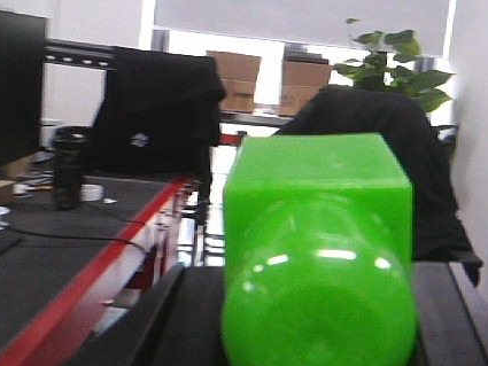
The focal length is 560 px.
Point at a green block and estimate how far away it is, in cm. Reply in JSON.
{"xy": [320, 200], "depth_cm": 9.3}
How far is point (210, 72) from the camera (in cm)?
177.3
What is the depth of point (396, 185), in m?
0.095
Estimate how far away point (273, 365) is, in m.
0.082
